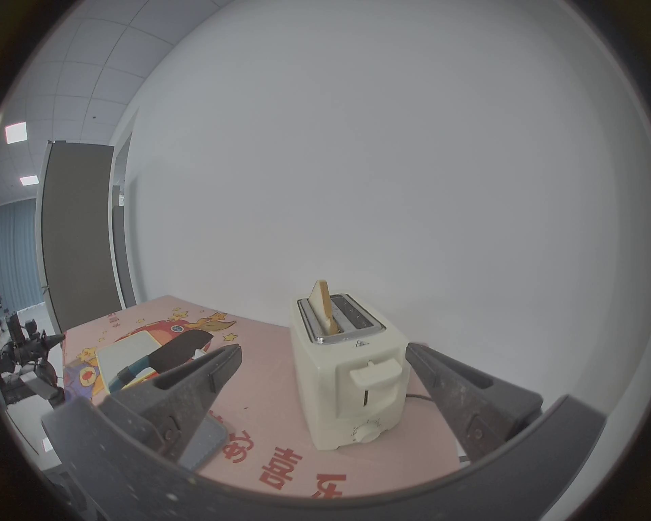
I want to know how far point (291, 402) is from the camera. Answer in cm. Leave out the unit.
25.2
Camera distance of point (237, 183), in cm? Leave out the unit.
49.0
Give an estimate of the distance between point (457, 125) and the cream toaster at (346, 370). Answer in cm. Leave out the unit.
52.2
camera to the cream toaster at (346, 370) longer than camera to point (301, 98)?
No.
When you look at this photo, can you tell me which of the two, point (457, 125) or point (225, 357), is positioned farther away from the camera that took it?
point (457, 125)
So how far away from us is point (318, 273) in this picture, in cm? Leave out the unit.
44.7
